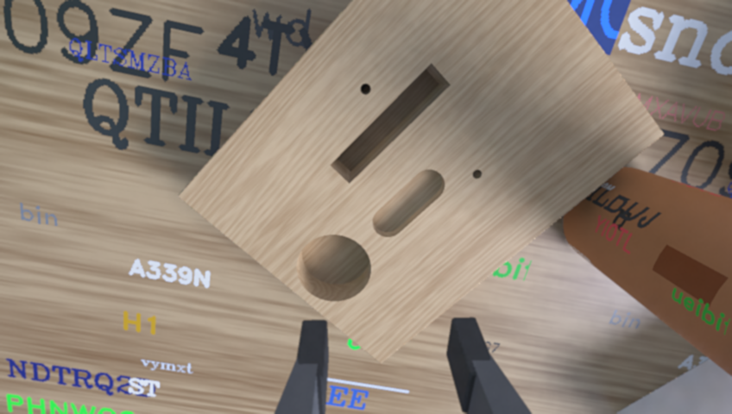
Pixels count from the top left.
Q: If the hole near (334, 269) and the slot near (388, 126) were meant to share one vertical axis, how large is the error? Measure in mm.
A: 73 mm
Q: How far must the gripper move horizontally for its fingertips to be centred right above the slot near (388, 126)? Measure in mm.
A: 49 mm
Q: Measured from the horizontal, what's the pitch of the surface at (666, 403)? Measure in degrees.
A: 90°
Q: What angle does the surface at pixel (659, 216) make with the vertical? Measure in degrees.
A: 0°
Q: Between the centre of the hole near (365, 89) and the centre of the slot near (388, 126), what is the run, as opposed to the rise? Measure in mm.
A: 18 mm
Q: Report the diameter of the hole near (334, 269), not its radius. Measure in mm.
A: 36 mm
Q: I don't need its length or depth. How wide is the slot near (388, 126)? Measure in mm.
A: 12 mm
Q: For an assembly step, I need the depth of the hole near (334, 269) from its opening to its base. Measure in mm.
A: 17 mm
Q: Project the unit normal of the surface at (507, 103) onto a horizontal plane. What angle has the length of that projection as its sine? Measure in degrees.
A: 0°
